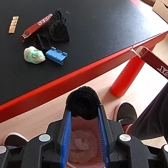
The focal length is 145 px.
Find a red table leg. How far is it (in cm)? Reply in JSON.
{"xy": [126, 75], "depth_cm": 63.0}
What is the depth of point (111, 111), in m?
0.713
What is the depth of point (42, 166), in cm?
6.5
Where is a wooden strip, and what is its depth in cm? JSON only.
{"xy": [12, 24], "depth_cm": 27.3}
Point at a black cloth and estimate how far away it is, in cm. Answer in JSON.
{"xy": [58, 26], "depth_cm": 24.9}
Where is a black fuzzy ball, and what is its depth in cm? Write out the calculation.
Location: (83, 103)
Edge pixels: (66, 98), (99, 105)
Span in pixels = √((99 − 66)² + (105 − 98)²) = 34 px
Actual span ≈ 2.7 cm
Distance = focal length × actual span / span in pixels = 145 × 2.7 / 34 = 11.5 cm
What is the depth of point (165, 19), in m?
1.410
